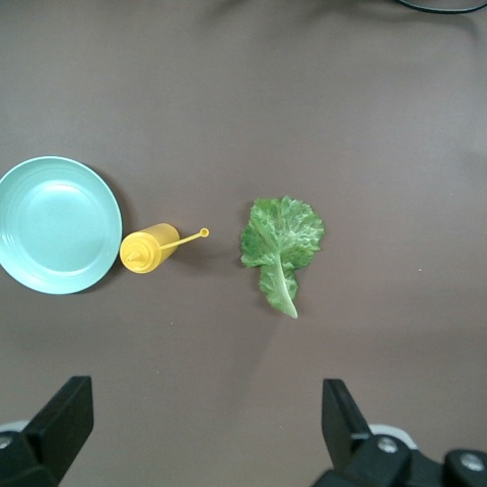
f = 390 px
(1) how far to the lettuce near (282, 233) from the fingertips
Give it in inches.
Solution: 16.3 inches
(2) In the direction the gripper is pointing, how far off is the yellow squeeze bottle near (147, 248) (inches)?
Solution: 11.0 inches
(3) In which direction and by how much should the end effector translate sideways to align with the yellow squeeze bottle near (147, 248) (inches)?
Solution: left 3.4 inches
